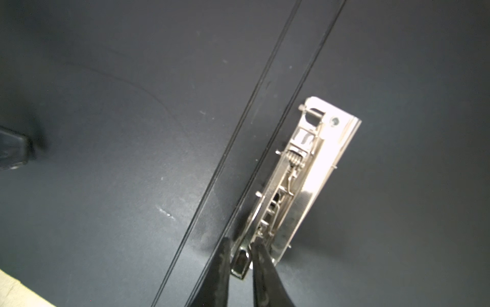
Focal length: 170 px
### How does the arm need to move the fingertips, in the gripper frame, to reach the metal clip seen at column 305, row 185?
Options: right 3.6 cm, then up 2.9 cm, then forward 1.6 cm | left 3.6 cm, then down 2.9 cm, then forward 1.6 cm | right 3.6 cm, then down 2.9 cm, then forward 1.6 cm | left 3.6 cm, then up 2.9 cm, then forward 1.6 cm
right 3.6 cm, then up 2.9 cm, then forward 1.6 cm

